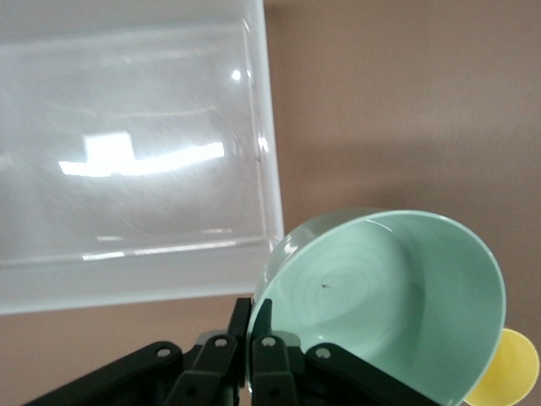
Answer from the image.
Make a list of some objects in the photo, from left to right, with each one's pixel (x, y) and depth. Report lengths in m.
- clear plastic tray: [138, 160]; 0.322 m
- yellow cup: [513, 370]; 0.294 m

